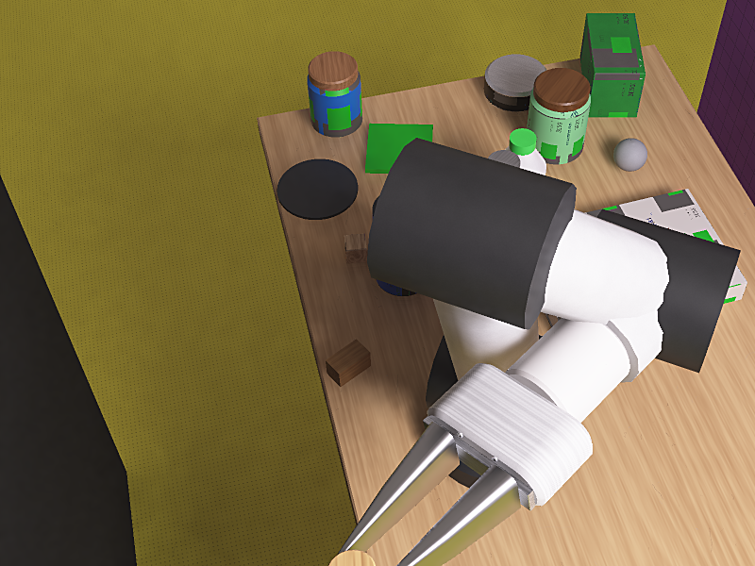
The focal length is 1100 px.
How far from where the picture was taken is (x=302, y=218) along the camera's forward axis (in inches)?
53.78

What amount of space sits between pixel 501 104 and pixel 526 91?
1.48 inches

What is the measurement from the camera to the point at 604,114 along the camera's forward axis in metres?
1.46

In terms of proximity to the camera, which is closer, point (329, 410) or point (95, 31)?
point (329, 410)

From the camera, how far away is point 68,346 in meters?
1.73

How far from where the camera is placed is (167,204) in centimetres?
253.6

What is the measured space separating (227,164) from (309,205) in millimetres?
1278

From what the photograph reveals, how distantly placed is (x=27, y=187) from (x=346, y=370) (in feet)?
5.34

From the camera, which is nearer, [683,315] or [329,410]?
[683,315]

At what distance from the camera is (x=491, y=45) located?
2850 mm

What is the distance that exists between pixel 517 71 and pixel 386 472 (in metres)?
0.61

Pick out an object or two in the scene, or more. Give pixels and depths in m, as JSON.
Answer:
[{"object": "block", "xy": [348, 362], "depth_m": 1.198}, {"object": "jar", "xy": [334, 94], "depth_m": 1.390}]

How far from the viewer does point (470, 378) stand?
841 mm

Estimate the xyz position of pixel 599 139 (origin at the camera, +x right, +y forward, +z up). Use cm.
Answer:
(29.0, 143.7, 18.8)

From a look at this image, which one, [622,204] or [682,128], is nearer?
[622,204]

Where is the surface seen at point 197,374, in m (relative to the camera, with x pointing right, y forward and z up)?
(-0.366, 2.240, -0.185)

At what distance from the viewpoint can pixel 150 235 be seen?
8.130 ft

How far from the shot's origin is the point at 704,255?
853 millimetres
